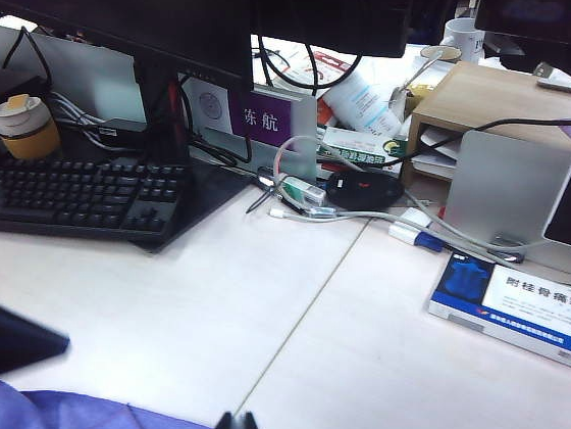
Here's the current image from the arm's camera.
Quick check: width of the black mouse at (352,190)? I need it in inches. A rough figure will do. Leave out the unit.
2

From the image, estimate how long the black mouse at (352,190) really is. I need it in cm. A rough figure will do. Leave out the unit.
11

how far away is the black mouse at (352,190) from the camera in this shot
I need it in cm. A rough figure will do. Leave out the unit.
67

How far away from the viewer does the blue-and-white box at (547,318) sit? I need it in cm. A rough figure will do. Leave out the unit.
51

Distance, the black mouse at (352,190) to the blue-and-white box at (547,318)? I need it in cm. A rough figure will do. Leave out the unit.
29

